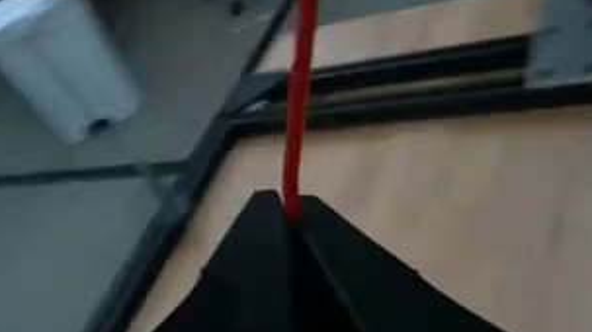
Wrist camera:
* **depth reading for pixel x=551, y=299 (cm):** 37.4
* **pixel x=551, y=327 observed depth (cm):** 36.3
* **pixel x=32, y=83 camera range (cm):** 239.9
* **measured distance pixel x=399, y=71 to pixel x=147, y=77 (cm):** 233.6
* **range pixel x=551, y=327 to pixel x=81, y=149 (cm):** 239.3
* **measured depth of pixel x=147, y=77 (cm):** 275.8
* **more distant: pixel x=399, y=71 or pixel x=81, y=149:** pixel x=81, y=149
